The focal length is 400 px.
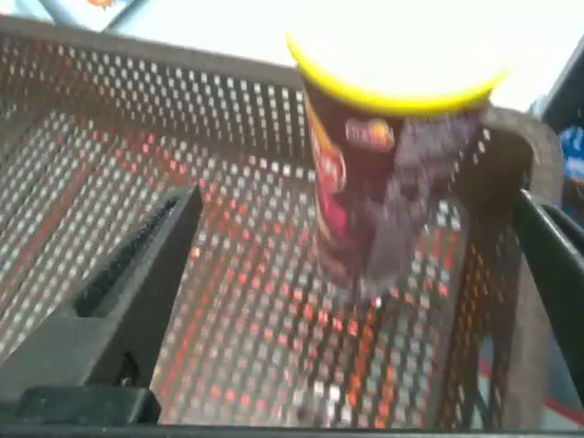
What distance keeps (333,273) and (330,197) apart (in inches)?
3.76

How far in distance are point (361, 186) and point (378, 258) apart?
0.219 feet

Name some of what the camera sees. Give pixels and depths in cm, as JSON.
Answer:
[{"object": "can", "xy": [380, 170], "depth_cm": 12.6}]

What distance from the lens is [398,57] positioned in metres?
0.105

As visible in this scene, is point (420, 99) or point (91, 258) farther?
point (91, 258)

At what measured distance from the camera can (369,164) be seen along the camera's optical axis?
0.407 ft

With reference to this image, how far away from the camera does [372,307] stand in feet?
0.909

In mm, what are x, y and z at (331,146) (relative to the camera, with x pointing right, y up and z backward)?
(13, 23, -127)

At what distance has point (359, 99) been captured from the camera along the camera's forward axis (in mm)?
103

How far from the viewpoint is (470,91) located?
0.099 m

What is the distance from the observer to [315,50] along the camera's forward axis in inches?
4.28

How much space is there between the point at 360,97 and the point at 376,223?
0.066 m

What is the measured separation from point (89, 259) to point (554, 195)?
1.081 feet

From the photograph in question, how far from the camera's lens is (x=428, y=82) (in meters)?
0.100

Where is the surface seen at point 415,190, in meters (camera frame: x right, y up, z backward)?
(0.043, 0.010, -0.135)

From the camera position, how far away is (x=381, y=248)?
181mm

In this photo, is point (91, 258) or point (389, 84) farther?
point (91, 258)
